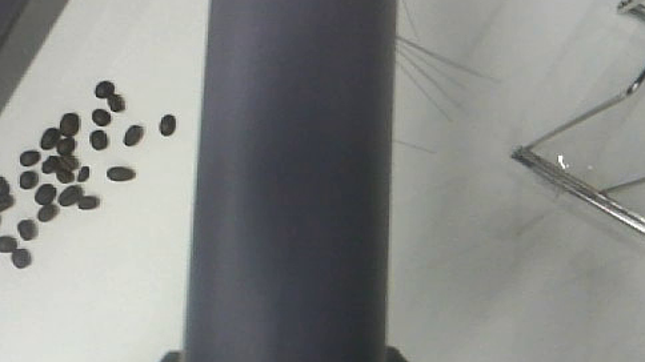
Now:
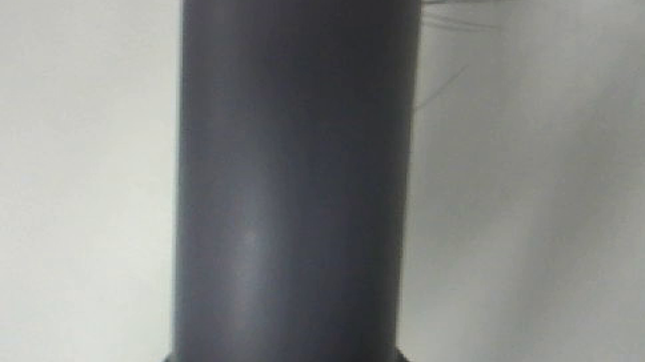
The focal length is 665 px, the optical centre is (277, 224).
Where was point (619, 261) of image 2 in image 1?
out of view
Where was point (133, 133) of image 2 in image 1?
[154, 315]
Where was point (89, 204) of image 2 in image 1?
out of view
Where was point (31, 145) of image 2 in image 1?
[52, 314]
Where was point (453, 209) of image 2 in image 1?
out of view
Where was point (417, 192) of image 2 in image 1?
out of view
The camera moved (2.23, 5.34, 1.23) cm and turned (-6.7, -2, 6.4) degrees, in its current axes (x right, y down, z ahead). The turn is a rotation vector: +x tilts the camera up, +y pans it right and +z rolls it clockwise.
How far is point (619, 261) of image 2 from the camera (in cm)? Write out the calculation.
Same point in image 1: out of view, so can't triangulate
Depth ≈ 29.4 cm
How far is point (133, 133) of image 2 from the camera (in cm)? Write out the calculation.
Same point in image 1: (154, 315)
Lens distortion: small
Without the rotation = (154, 315) rotated by (6.7, 2, -6.4) degrees = (185, 248)
Shift in y = 248 - 133 = 115 px
Pixels from centre = 248 - 224 = 24 px
Depth = (focal length · move down - pixels from centre · move ahead) / shift = (665 · 5.34 - 24 · 1.23) / 115 = (3551.1 - 29.52) / 115 = 3521.58 / 115 = 30.6 cm
